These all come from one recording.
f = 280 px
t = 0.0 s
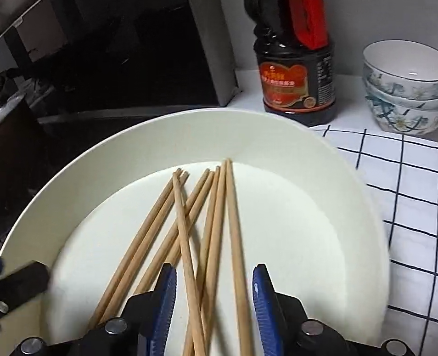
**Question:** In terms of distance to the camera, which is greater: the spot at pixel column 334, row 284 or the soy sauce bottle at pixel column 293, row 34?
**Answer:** the soy sauce bottle at pixel column 293, row 34

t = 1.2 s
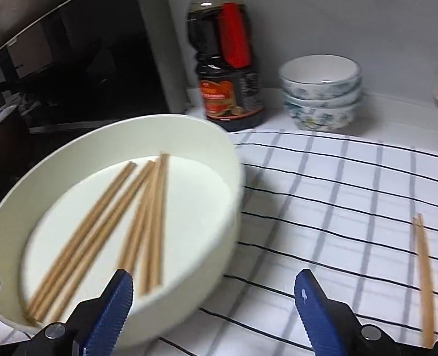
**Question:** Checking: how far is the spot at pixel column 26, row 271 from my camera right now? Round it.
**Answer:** ~0.25 meters

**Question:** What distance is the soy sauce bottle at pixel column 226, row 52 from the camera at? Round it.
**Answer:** ~0.38 meters

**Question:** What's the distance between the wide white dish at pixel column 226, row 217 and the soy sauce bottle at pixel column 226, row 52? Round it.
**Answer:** ~0.29 meters

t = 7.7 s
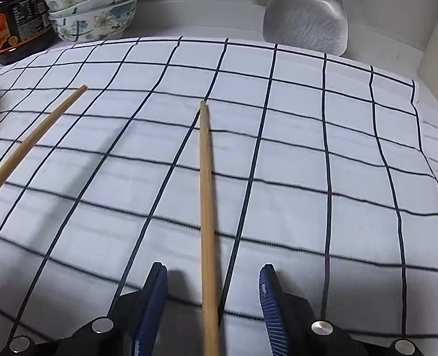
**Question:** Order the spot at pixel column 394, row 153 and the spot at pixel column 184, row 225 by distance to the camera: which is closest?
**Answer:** the spot at pixel column 184, row 225

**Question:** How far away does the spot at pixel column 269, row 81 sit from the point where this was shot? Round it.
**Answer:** ~0.23 meters

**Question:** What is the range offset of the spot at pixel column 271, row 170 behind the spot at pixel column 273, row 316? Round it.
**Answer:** ~0.08 meters

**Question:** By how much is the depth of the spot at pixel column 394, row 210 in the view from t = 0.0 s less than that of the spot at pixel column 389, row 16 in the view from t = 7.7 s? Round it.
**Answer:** 0.07 meters

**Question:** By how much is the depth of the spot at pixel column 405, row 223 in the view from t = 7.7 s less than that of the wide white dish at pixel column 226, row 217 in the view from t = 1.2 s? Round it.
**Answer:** 0.04 meters

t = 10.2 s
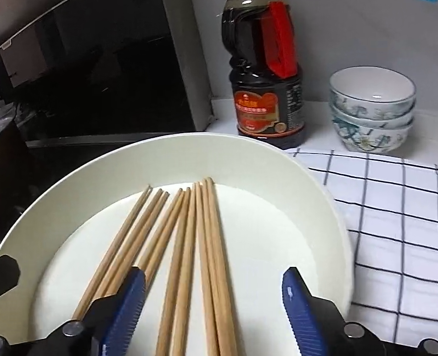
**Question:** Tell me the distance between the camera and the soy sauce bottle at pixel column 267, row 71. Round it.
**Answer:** ~0.33 meters

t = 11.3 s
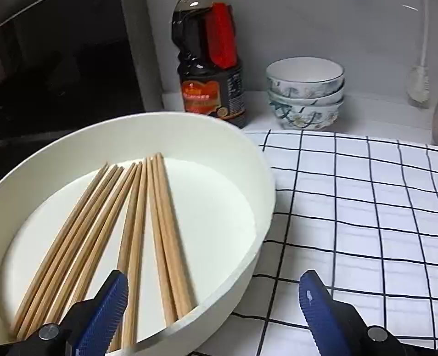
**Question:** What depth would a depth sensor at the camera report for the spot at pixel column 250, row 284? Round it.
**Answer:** ~0.21 meters

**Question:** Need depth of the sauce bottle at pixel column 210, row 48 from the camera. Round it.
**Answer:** ~0.38 meters

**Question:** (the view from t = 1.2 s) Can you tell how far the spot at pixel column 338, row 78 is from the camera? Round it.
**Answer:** ~0.35 meters

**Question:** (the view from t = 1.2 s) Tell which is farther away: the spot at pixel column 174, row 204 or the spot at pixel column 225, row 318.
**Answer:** the spot at pixel column 174, row 204

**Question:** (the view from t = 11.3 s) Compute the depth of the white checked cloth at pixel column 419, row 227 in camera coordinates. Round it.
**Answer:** ~0.24 meters

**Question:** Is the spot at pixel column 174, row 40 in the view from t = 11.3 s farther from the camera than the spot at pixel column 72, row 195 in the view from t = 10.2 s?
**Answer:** yep

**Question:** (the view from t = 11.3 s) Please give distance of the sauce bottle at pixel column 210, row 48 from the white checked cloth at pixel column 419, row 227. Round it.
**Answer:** ~0.35 meters

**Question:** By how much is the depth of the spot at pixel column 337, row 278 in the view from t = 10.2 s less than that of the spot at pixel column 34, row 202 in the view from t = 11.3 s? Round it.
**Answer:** 0.14 meters

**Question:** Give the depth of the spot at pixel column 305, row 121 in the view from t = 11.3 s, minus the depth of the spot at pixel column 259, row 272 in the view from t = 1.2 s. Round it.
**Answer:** 0.14 meters

